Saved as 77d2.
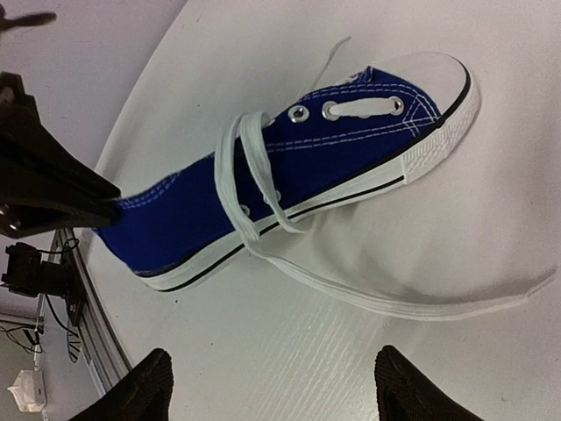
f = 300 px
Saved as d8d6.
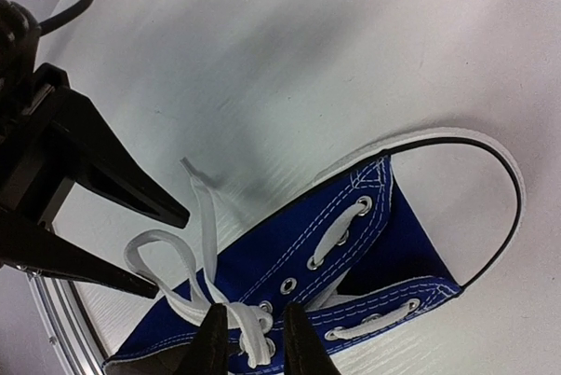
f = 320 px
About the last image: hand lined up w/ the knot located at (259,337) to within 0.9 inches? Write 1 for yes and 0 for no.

0

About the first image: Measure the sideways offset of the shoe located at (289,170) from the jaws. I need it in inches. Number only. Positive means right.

+0.2

